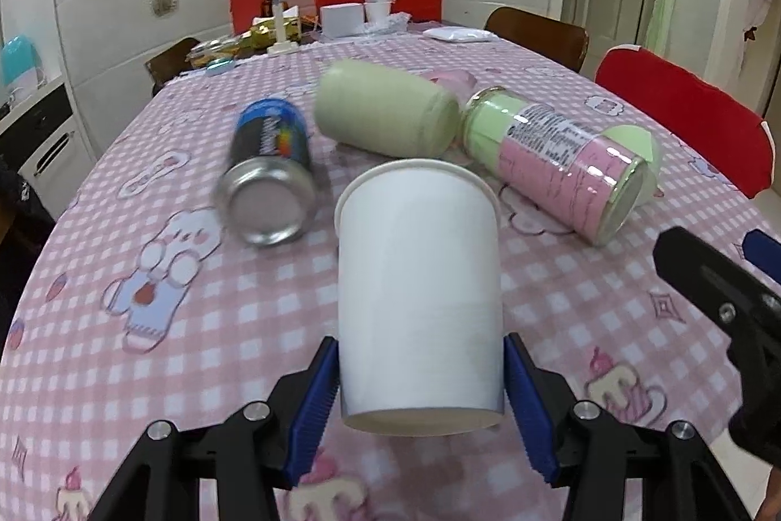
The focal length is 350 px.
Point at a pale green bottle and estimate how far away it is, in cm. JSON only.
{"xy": [385, 109], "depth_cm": 24.7}
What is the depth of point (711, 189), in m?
0.296
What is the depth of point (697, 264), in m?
0.080
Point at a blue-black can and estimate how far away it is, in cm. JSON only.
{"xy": [271, 170], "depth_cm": 17.5}
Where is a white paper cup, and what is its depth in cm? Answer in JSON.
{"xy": [420, 287], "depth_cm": 10.3}
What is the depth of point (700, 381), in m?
0.144
